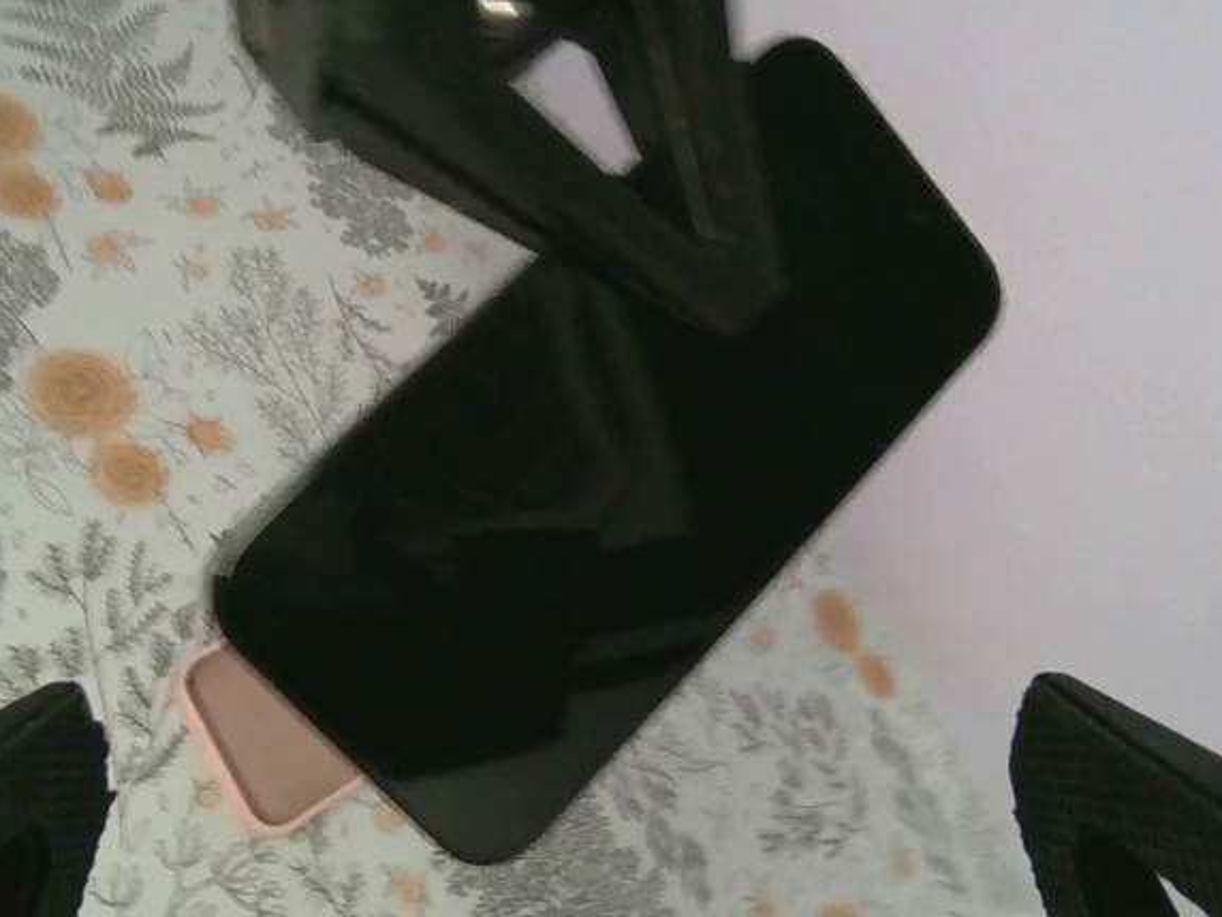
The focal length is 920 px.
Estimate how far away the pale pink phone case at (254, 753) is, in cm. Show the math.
Real size ≈ 7.3 cm
Edge pixels: (180, 678), (314, 813)
Size in the image = √((314 − 180)² + (813 − 678)²) = 190 px
Depth = focal length × real size / size in the image = 920 × 7.3 / 190 = 35.3 cm
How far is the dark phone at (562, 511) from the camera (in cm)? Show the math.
Real size ≈ 13.9 cm
Edge pixels: (336, 744), (908, 156)
Size in the image = √((908 − 336)² + (744 − 156)²) = 820 px
Depth = focal length × real size / size in the image = 920 × 13.9 / 820 = 15.6 cm
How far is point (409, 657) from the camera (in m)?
0.139
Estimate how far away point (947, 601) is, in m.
0.545
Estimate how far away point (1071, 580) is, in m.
0.491
